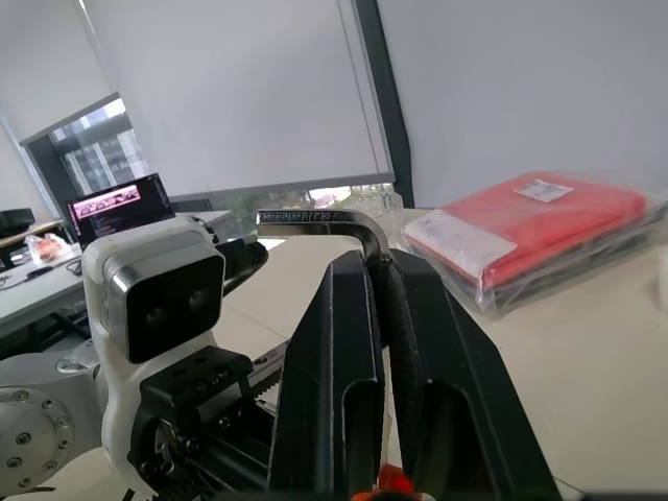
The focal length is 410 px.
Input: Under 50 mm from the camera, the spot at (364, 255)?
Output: No.
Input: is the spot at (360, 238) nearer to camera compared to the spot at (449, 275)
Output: Yes.
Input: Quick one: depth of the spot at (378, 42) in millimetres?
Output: Roughly 954 mm.
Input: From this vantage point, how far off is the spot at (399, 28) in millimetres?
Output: Roughly 899 mm.
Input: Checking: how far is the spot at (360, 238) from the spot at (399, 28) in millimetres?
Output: Roughly 949 mm.
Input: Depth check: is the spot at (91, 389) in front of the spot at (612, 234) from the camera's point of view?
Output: Yes.
